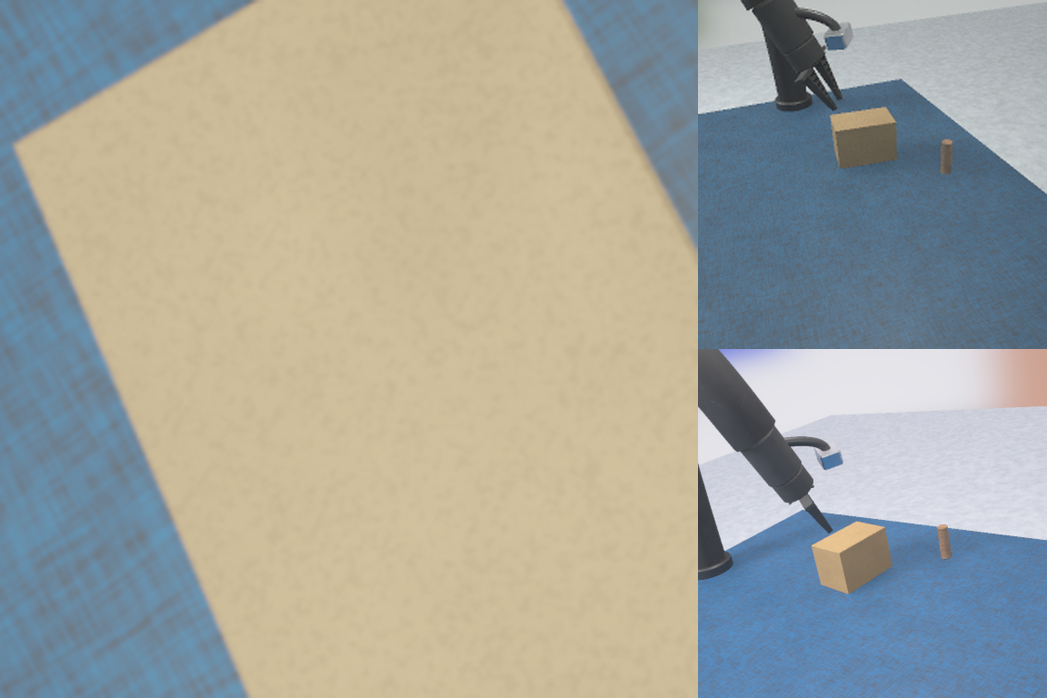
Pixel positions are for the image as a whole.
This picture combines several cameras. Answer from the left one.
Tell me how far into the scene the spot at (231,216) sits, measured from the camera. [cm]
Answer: 15.1 cm
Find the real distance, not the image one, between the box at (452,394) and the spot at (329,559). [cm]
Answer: 2.4 cm
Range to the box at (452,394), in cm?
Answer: 14.0 cm
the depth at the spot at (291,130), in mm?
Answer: 150 mm
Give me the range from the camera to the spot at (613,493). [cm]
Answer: 13.3 cm
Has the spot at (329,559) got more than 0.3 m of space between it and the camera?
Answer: no
